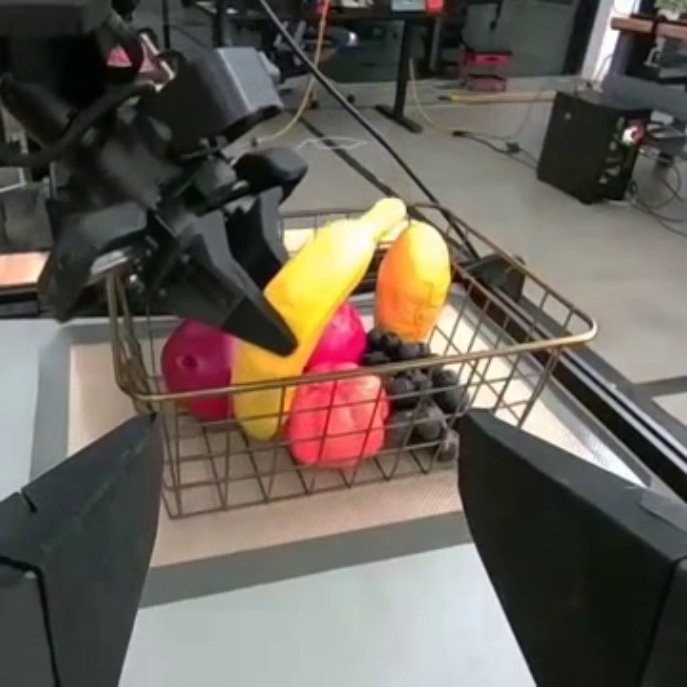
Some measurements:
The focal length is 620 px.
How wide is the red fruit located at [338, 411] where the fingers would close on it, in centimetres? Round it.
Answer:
Around 6 cm.
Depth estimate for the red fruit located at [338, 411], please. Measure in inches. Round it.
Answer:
Around 15 in.
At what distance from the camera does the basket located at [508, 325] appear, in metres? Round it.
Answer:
Around 0.57 m.
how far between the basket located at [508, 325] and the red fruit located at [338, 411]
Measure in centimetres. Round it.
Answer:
Around 26 cm.
